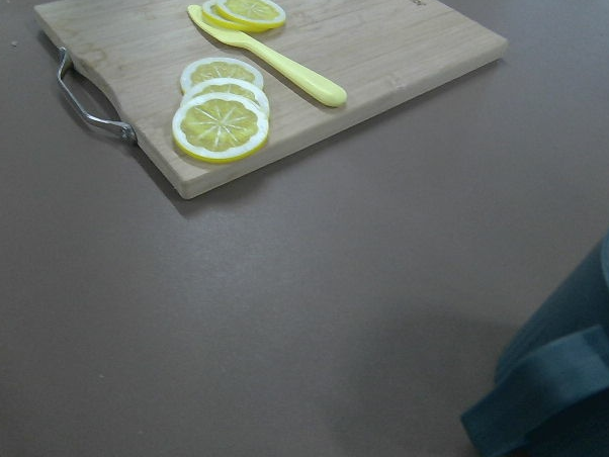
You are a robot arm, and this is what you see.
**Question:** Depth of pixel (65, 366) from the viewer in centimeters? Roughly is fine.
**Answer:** 21

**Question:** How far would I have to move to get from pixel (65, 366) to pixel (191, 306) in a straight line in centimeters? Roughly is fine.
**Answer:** 6

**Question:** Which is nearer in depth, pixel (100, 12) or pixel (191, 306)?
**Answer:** pixel (191, 306)

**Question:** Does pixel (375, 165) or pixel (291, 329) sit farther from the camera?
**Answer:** pixel (375, 165)

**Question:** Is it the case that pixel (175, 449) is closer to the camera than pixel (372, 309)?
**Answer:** yes

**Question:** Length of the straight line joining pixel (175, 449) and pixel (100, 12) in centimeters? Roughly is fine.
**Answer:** 34

